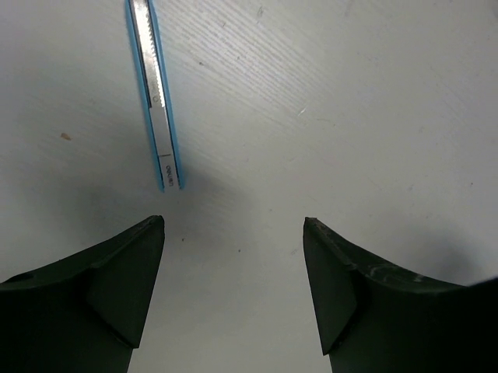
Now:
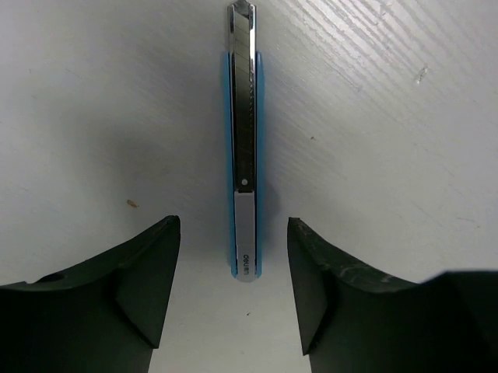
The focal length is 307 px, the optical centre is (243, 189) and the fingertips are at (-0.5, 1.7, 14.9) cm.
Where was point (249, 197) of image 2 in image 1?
[160, 109]
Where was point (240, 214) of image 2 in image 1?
[156, 126]
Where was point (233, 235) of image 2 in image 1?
[154, 149]
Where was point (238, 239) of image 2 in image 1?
[159, 151]
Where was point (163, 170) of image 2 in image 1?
[90, 102]
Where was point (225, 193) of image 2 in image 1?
[143, 117]
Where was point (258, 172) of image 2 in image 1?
[167, 94]
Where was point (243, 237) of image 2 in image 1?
[162, 148]
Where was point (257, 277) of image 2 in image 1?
[182, 188]
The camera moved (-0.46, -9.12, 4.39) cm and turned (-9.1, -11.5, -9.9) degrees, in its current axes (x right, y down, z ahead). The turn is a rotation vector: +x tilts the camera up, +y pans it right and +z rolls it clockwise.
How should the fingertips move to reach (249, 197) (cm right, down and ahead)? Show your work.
In image 1: (160, 109)
Lens distortion: small
Corrected for the turn = (160, 109) rotated by (9.1, 11.5, 9.9) degrees = (240, 49)
Parallax in y = 49 − 197 = -148 px
Pixels from centre = 49 − 189 = -140 px
Depth = (focal length × move down − pixels from centre × move ahead) ÷ parallax = (307 × (-9.12) − (-140) × 4.39) ÷ (-148) = (-2799.84 − (-614.6)) ÷ (-148) = -2185.24 ÷ (-148) = 14.8 cm
Right of the camera = (x − centre x) × depth ÷ focal length = (249 − 243) × 14.8 ÷ 307 = 0.3 cm
Down from the camera = (y − centre y) × depth ÷ focal length = (197 − 189) × 14.8 ÷ 307 = 0.4 cm
Offset = (right, down, depth) − fingertips = (0.3, 0.4, 14.8) − (-0.5, 1.7, 14.9) = (0.8, -1.3, -0.1) cm
Would closing now pinch that exact spot? maybe
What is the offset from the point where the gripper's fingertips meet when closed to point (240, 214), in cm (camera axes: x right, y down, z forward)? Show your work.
In image 1: (156, 126)
Lens distortion: small
Corrected for the turn = (156, 126) rotated by (9.1, 11.5, 9.9) degrees = (233, 67)
Parallax in y = 67 − 214 = -147 px
Pixels from centre = 67 − 189 = -122 px
Depth = (focal length × move down − pixels from centre × move ahead) ÷ parallax = (307 × (-9.12) − (-122) × 4.39) ÷ (-147) = (-2799.84 − (-535.58)) ÷ (-147) = -2264.26 ÷ (-147) = 15.4 cm
Right of the camera = (x − centre x) × depth ÷ focal length = (240 − 243) × 15.4 ÷ 307 = -0.2 cm
Down from the camera = (y − centre y) × depth ÷ focal length = (214 − 189) × 15.4 ÷ 307 = 1.3 cm
Offset = (right, down, depth) − fingertips = (-0.2, 1.3, 15.4) − (-0.5, 1.7, 14.9) = (0.3, -0.4, 0.5) cm
Would closing now pinch that exact spot? maybe
